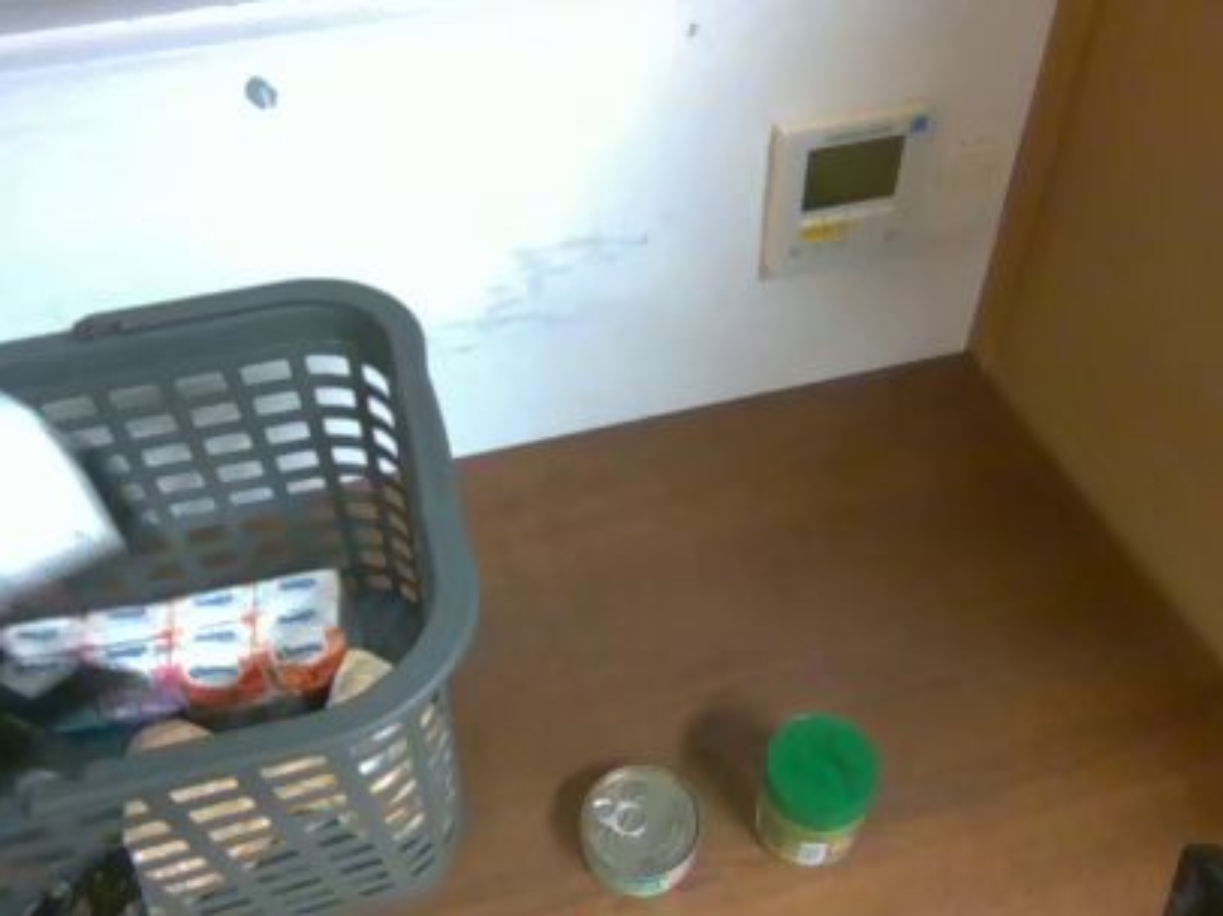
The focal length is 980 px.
- In the real world, how wide is the container at (823, 757)? Use a full sentence.
- The real-world width of the container at (823, 757) is close to 0.062 meters.
- What's the biggest dimension of the container at (823, 757)? Use a full sentence.
- The longest side of the container at (823, 757) is approximately 0.093 meters.
